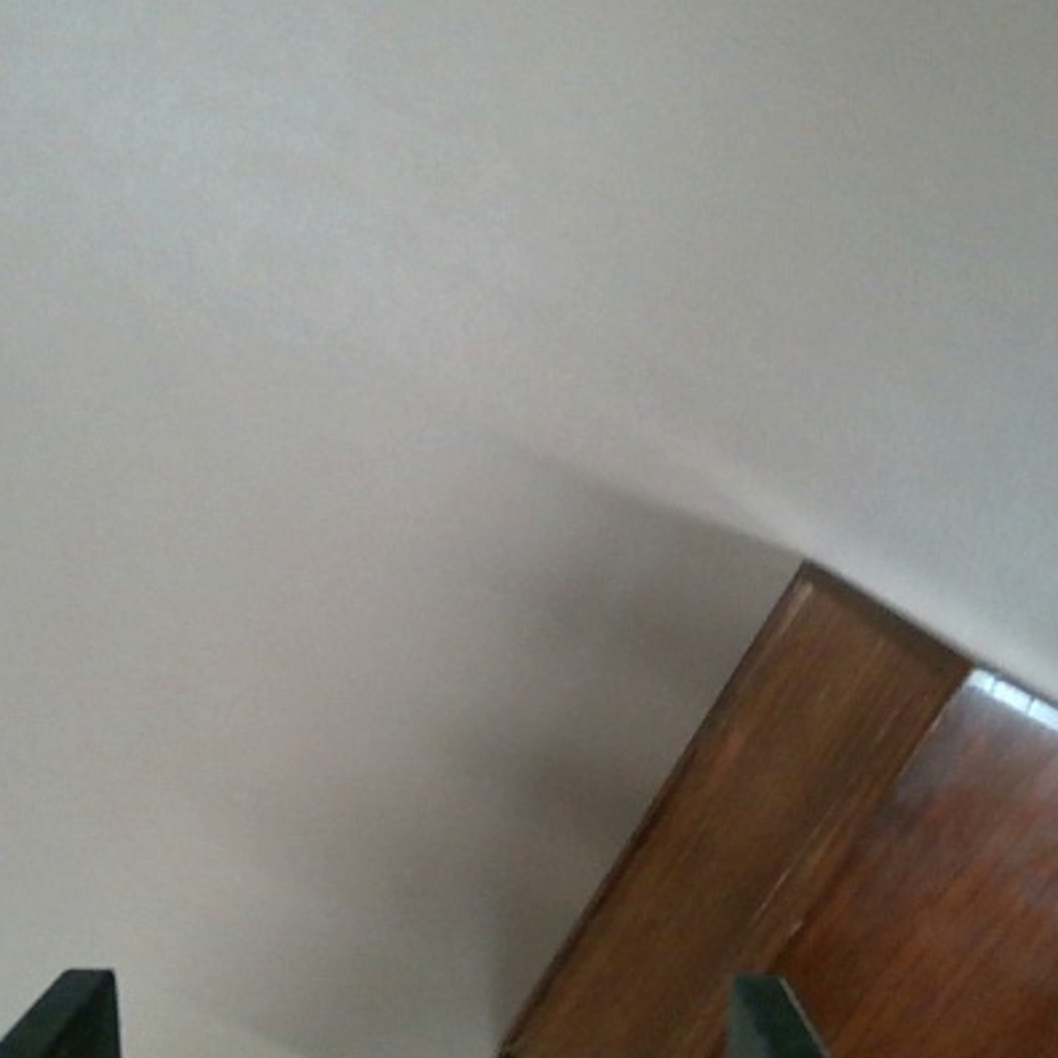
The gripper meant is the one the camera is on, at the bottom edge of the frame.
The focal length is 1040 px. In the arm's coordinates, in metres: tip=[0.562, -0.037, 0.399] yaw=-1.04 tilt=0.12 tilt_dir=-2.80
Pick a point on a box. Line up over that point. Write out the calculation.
Box: pixel (880, 1000)
Where the gripper would land: (483, 600)
Error right in the image ≈ 0.149 m
Error up in the image ≈ -0.116 m
Image right, in the arm's axes = (cos(yaw), sin(yaw)) = (cos(-1.04), sin(-1.04)) = (0.506, -0.862)
Image up, in the arm's axes = (-sin(yaw), cos(yaw)) = (0.862, 0.506)
Move = error right × image right + error up × image up = 0.149 × (0.506, -0.862) + (-0.116) × (0.862, 0.506) = (-0.025, -0.187) m
New position = tip + move = (0.562, -0.037) + (-0.025, -0.187) = (0.537, -0.224) m
Length of the move = √((-0.025)² + (-0.187)²) = 0.189 m
Already lined up (within 0.02 m)? 0.189 ≥ 0.02, so no
